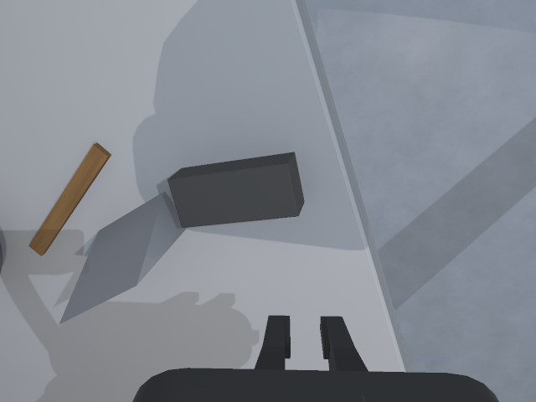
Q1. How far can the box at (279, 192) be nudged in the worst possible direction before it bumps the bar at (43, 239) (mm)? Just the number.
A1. 46

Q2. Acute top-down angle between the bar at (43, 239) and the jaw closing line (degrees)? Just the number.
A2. 50

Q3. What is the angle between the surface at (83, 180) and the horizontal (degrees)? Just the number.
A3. 0

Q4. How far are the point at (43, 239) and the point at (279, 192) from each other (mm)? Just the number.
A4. 179

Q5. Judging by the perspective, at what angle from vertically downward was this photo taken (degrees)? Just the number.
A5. 27

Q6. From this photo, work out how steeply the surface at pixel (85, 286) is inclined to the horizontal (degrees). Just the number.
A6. 69

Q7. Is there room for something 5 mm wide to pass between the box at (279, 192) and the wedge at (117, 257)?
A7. yes

